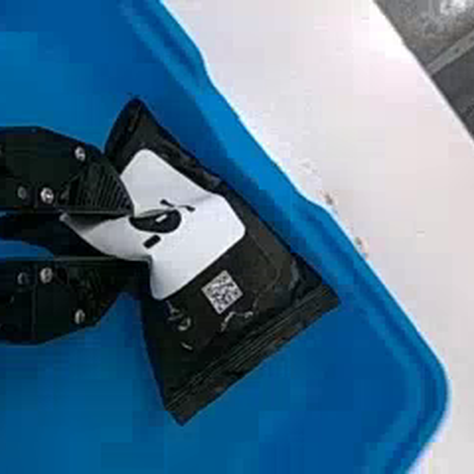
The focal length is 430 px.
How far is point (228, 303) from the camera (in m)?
0.18
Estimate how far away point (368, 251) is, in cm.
29.5
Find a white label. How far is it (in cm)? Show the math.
Pixel: (184, 230)
Endpoints: (127, 188), (198, 273)
Span in pixels = sqrt((198 - 127)**2 + (273 - 188)**2) = 111 px
Actual span ~ 4.4 cm
Distance = focal length * actual span / span in pixels = 430 * 4.4 / 111 = 17.0 cm
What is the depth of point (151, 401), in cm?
22.8
